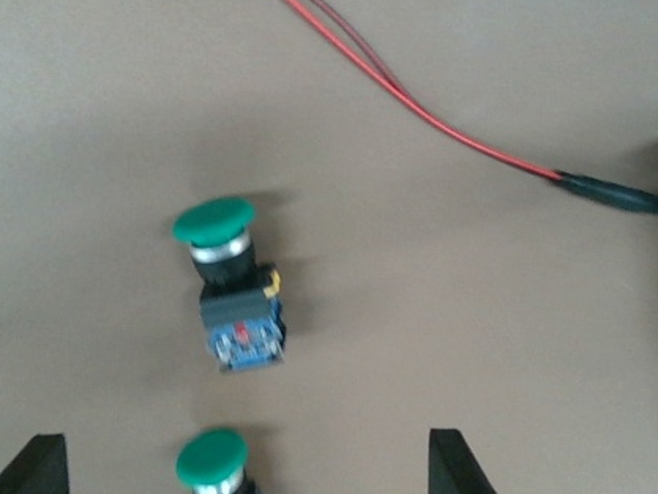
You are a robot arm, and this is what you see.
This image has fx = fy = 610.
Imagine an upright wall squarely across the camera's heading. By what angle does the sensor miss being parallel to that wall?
~69°

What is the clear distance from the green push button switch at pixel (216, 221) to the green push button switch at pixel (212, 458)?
~0.119 metres

